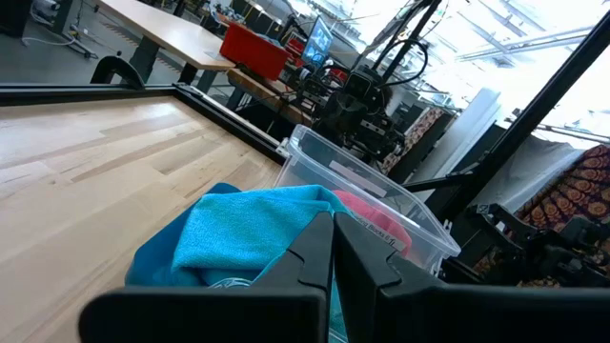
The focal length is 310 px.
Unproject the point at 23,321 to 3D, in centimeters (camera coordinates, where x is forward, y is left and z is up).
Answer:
(20.3, 18.8, -9.8)

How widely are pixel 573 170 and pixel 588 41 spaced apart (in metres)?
2.058

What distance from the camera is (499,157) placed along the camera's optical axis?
2.300ft

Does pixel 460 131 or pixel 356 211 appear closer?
pixel 356 211

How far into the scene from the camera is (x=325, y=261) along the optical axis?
0.070 m

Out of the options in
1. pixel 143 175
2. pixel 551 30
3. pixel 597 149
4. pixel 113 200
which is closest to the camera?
pixel 113 200

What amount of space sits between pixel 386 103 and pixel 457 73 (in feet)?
18.448

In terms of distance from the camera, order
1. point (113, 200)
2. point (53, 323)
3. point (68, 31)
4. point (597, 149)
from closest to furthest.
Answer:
point (53, 323) < point (113, 200) < point (597, 149) < point (68, 31)

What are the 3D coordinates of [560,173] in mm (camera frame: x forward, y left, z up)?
(2229, -1854, 2)

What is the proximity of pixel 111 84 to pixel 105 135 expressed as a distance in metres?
0.181

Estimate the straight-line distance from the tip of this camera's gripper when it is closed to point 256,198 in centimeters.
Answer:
19.2

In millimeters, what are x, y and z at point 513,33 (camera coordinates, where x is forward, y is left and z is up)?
(4995, -3374, 2299)

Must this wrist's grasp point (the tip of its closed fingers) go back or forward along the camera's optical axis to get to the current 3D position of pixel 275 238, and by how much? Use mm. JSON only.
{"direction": "forward", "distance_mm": 158}

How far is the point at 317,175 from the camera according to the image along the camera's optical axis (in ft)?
1.132

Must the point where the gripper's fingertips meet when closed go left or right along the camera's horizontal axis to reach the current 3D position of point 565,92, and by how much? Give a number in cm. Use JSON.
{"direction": "right", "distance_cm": 53.0}

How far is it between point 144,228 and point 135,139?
0.205 meters

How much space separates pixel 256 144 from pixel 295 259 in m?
0.721

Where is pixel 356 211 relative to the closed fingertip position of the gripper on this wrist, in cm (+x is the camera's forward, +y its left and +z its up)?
(23.4, -4.5, -2.2)

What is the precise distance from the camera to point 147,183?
40.2 centimetres

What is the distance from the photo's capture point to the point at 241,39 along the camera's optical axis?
212.1 cm

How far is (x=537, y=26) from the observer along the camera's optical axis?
4.536m

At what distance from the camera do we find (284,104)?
1840 millimetres

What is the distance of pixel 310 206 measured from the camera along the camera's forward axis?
0.284 meters

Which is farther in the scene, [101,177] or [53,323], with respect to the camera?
[101,177]

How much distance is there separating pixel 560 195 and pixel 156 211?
8.694ft

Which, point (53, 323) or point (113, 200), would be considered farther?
point (113, 200)

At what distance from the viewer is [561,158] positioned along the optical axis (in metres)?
2.406
